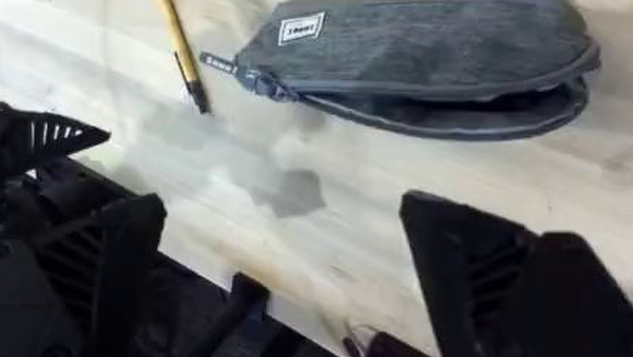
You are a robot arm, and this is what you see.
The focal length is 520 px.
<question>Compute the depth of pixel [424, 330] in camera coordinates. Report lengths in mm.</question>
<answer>I'd say 503 mm.</answer>
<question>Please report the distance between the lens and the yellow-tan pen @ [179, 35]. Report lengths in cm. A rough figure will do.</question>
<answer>That's 48 cm.</answer>
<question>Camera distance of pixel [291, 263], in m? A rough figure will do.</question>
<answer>0.55 m or so.</answer>
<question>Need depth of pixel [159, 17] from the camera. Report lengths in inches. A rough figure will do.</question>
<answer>19 in, roughly.</answer>
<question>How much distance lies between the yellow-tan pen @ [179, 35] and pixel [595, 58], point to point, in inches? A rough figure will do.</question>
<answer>I'd say 13 in.</answer>
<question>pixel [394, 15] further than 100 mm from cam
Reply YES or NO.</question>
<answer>YES</answer>
